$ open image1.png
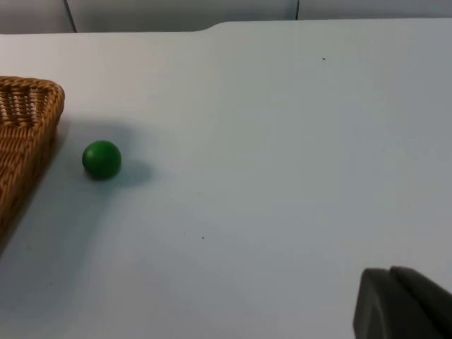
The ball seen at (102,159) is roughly 1.6 inches across.
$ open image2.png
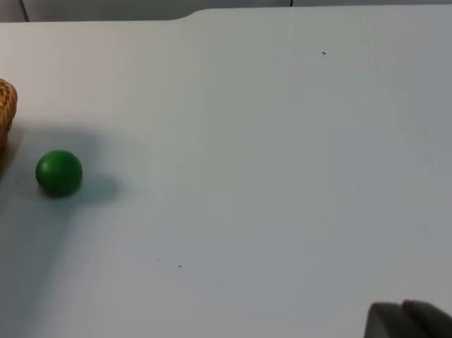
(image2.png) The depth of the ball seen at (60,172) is 18.9 inches.
